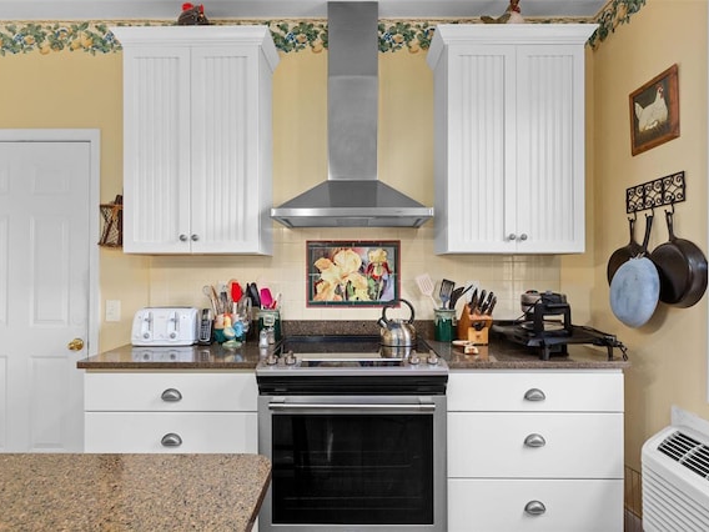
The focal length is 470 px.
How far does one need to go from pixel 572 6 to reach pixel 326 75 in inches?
55.1

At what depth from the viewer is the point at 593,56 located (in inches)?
106

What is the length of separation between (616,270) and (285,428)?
1740 millimetres

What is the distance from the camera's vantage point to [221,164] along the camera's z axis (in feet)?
7.70

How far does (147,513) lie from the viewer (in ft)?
2.39

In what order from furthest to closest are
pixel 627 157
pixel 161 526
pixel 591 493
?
pixel 627 157, pixel 591 493, pixel 161 526

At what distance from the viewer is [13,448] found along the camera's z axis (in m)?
2.63

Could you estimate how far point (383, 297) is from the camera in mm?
2676

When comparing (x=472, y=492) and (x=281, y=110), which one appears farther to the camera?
(x=281, y=110)

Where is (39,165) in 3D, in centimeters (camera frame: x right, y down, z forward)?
(-177, -56, 264)

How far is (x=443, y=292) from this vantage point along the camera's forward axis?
2.64m

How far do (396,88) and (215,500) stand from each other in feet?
7.92

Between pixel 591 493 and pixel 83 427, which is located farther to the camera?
pixel 83 427

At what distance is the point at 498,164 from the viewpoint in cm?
233

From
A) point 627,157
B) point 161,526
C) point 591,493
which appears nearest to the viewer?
point 161,526

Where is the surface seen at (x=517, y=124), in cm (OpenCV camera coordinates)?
(80, -70, 232)

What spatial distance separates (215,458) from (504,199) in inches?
73.4

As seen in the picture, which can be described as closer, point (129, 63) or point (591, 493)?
point (591, 493)

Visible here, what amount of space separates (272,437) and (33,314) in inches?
65.8

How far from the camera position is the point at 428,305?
8.80 feet

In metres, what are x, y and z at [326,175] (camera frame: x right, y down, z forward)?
(-0.16, -0.52, 2.71)

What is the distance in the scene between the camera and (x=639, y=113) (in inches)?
86.6

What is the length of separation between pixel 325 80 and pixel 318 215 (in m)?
0.97
